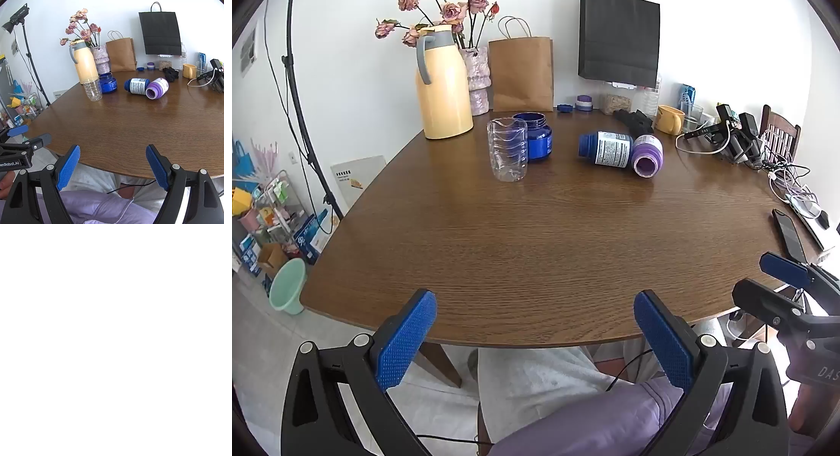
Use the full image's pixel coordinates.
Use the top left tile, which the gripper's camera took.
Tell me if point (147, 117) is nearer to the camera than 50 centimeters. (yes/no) Yes
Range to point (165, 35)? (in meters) Approx. 0.487 meters
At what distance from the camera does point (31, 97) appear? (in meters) Approx. 1.411 meters
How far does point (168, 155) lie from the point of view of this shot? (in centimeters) Approx. 18.7 centimeters
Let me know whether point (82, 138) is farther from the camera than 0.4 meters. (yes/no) No
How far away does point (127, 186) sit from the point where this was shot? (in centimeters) Approx. 34.4 centimeters
